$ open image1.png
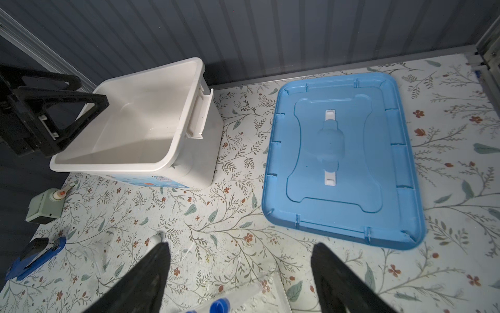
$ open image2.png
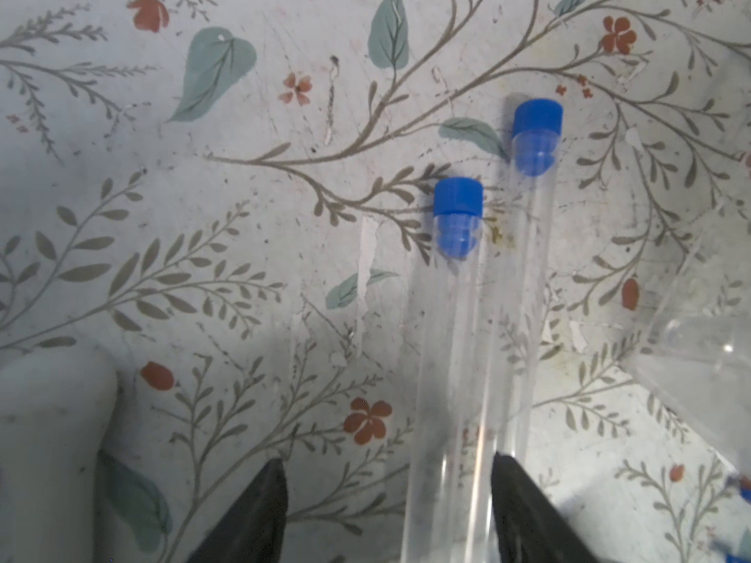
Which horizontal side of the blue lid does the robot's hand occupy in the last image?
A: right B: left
B
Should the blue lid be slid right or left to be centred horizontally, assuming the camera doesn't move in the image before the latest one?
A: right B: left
B
